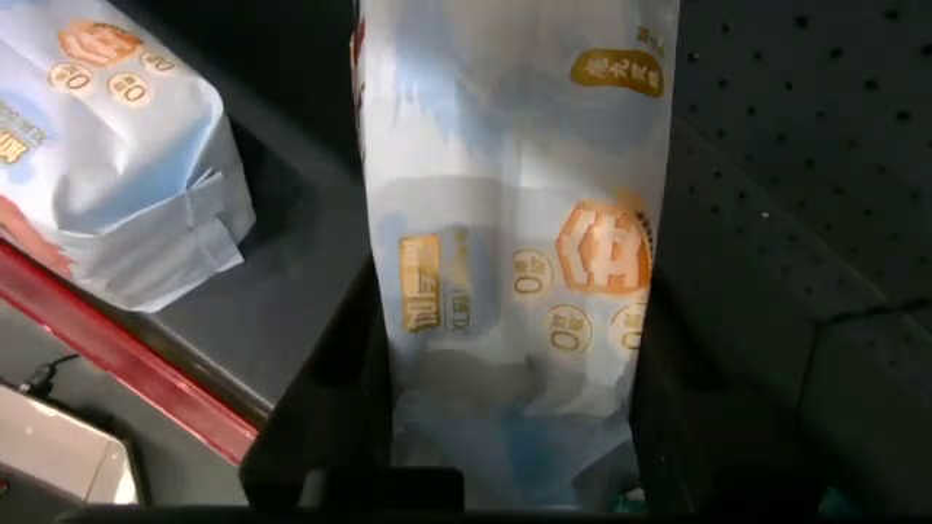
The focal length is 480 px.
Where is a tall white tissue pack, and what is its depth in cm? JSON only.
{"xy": [513, 88], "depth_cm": 8.1}
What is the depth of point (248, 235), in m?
0.25
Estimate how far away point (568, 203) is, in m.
0.09
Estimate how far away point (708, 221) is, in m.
0.35
